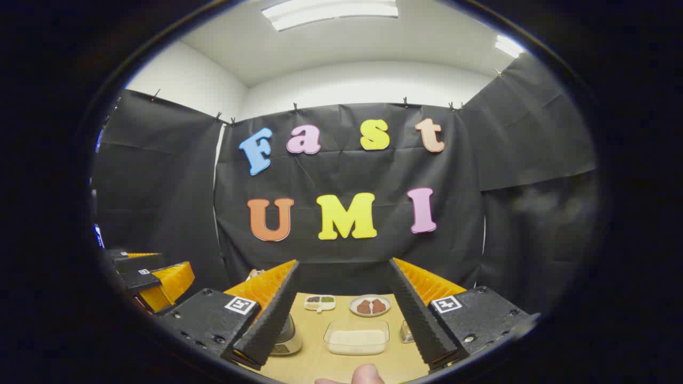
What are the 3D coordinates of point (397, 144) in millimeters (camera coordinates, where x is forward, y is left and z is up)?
(1064, -378, 387)

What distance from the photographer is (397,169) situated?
40.73 inches

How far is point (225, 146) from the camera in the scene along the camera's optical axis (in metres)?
1.010

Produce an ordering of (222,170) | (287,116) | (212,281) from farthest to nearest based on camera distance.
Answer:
(287,116) → (222,170) → (212,281)

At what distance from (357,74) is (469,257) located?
7.357 ft

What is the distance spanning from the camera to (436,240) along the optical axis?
91.5 centimetres

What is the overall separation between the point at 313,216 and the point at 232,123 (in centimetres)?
104.4

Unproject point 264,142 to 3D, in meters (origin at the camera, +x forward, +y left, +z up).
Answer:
(1.053, 0.536, 0.416)

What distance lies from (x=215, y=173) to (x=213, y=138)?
0.286 meters

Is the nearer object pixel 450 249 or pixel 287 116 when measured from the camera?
pixel 450 249

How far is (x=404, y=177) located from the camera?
1.015m

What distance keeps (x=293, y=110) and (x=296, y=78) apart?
1030 mm

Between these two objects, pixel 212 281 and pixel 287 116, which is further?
pixel 287 116

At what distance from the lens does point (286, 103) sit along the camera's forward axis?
149.2cm

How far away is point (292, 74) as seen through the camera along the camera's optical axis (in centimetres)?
158.9

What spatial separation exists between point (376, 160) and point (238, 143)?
99.8 centimetres

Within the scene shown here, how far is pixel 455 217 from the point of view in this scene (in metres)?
0.915

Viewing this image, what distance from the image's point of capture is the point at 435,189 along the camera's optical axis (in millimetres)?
970

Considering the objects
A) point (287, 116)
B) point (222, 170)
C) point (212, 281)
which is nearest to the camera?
point (212, 281)

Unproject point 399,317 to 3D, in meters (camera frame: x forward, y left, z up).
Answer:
(0.553, -0.266, -0.636)

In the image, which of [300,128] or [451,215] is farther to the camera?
[300,128]

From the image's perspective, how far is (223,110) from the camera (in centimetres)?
130.9

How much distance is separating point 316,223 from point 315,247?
0.545ft
